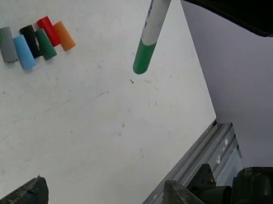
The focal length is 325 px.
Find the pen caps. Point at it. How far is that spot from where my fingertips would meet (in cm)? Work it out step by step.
Where the fingertips would meet: at (104, 186), depth ≈ 14.9 cm
Pen caps: at (28, 39), depth ≈ 31.6 cm
Ahead = object depth - fingertip depth = 31.6 - 14.9 = 16.7 cm
Right of the fingertips ≈ -8.0 cm
Down from the fingertips ≈ -12.6 cm
Straight-line distance = √(ahead² + right² + down²) = √(16.7² + (-8.0)² + (-12.6)²) = 22.4 cm
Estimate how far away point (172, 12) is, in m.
0.605
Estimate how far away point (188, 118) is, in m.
0.594
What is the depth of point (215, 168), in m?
0.661
